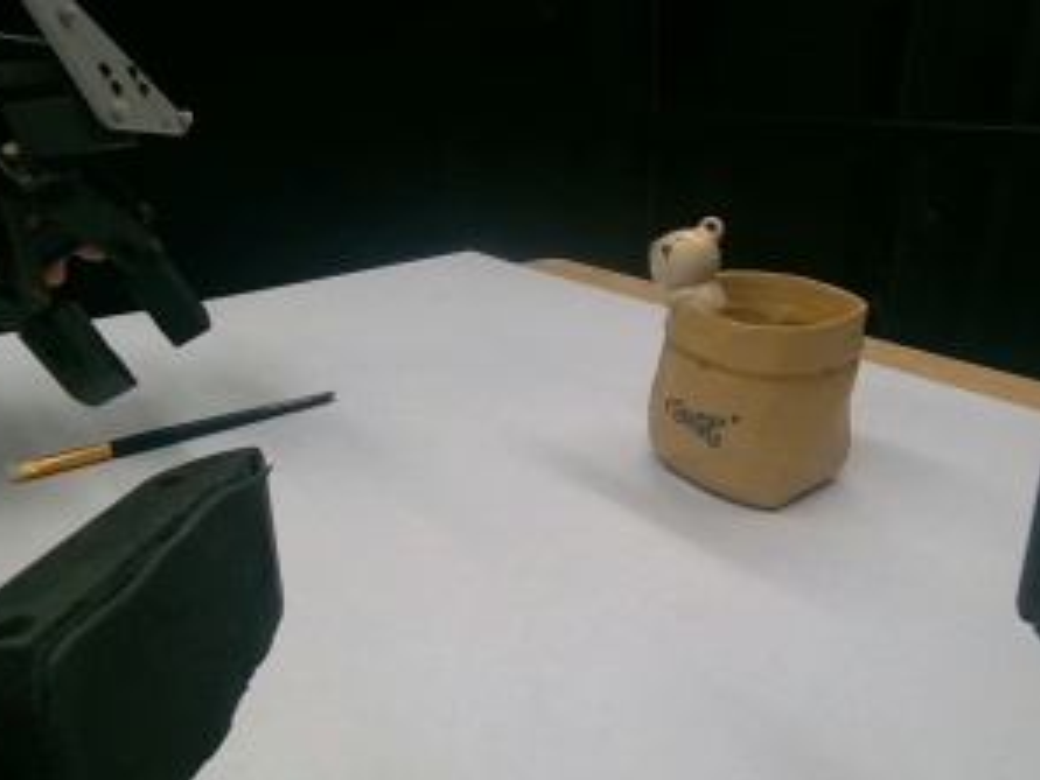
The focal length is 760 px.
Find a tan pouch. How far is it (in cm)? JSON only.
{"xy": [754, 376], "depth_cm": 28.2}
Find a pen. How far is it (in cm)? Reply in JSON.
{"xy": [131, 445], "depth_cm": 35.6}
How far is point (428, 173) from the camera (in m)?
1.34
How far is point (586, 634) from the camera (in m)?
0.24
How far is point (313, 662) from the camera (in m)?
0.23
